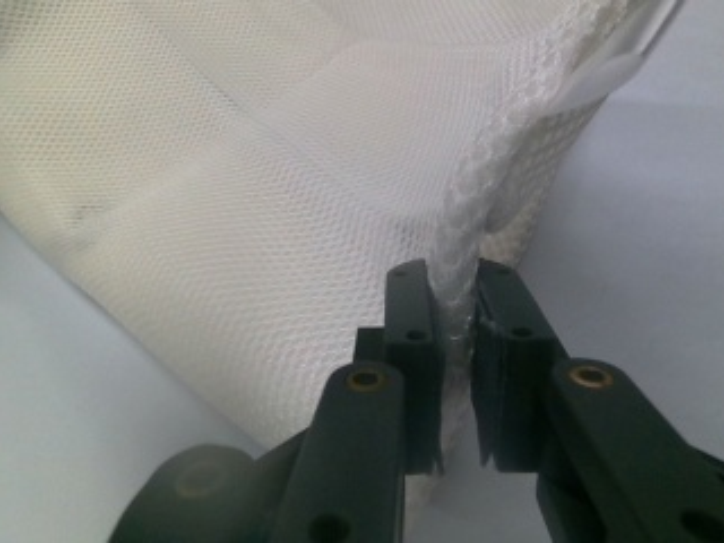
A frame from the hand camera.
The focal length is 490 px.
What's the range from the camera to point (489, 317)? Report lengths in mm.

80 millimetres.

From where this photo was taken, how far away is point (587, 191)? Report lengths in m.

0.182 metres.

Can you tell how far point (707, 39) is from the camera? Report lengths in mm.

203 millimetres.

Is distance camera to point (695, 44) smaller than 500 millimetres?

Yes.

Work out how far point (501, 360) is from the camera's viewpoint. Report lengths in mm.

73 millimetres.

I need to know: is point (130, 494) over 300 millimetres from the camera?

No.

